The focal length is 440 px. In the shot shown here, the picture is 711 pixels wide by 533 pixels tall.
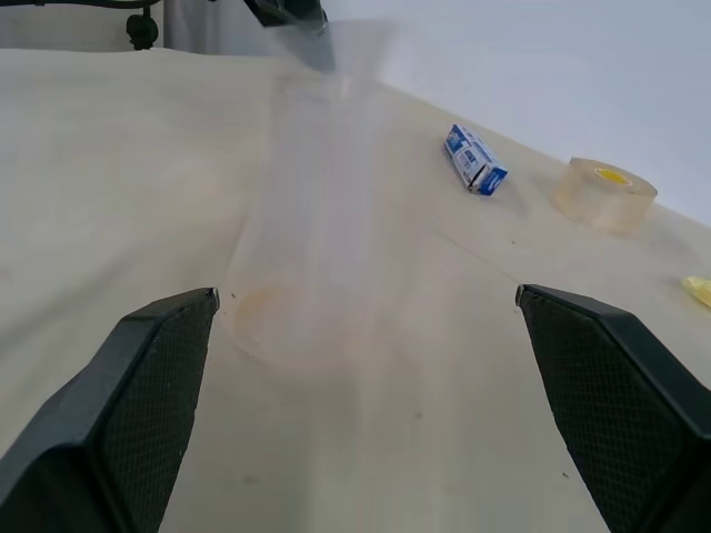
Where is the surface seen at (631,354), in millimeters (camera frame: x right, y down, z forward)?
(43, 14, 66)

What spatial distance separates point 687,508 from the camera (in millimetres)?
58

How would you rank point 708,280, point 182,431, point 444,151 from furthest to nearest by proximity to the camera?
point 444,151 → point 708,280 → point 182,431

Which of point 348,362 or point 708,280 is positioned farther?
point 708,280

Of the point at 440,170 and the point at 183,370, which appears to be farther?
the point at 440,170

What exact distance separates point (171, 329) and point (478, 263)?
1.066 feet

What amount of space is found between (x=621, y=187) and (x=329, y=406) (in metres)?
0.441

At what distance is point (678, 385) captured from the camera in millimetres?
61

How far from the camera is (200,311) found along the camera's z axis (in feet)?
0.299

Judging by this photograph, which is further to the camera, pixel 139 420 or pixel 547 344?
pixel 547 344

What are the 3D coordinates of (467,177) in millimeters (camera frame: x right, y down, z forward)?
(136, -102, 506)

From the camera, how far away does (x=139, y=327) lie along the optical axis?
7.3 centimetres

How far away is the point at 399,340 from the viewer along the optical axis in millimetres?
267

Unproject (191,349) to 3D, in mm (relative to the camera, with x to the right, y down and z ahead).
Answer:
(-31, 16, 86)

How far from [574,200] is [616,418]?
504mm

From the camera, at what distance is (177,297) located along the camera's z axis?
0.092m

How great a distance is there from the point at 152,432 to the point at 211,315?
0.035m

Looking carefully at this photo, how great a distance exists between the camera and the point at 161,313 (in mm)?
77

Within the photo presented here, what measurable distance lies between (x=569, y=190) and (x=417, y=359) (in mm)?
373

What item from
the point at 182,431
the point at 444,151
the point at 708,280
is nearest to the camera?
the point at 182,431

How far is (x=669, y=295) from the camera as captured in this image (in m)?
0.395

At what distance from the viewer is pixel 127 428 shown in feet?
0.199

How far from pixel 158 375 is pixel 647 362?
0.248ft
